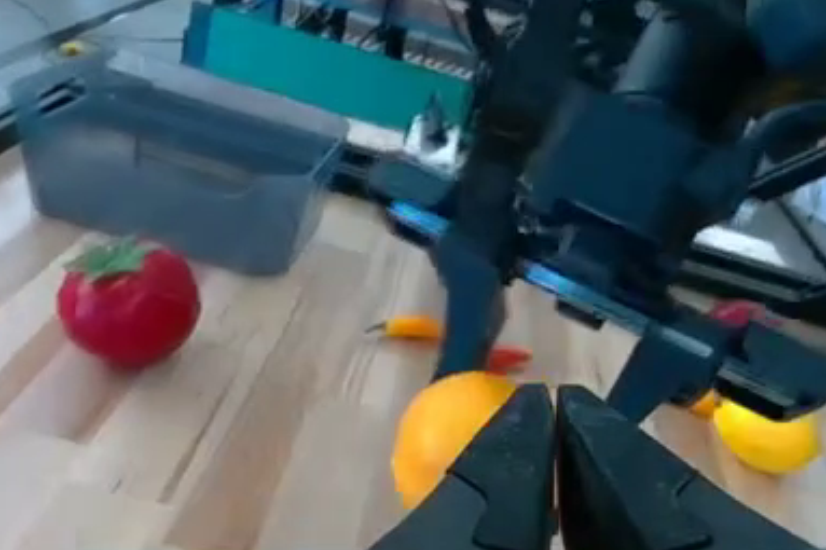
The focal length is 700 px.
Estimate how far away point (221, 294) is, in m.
0.451
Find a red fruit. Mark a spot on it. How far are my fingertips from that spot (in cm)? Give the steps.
Where the fingertips would meet: pixel (559, 421), depth ≈ 11.0 cm
Red fruit: pixel (128, 292), depth ≈ 34.6 cm
Ahead = object depth - fingertip depth = 34.6 - 11.0 = 23.6 cm
Right of the fingertips ≈ -19.2 cm
Down from the fingertips ≈ -2.3 cm
Straight-line distance = √(ahead² + right² + down²) = √(23.6² + (-19.2)² + (-2.3)²) = 30.5 cm
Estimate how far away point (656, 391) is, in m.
0.236
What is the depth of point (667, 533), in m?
0.062
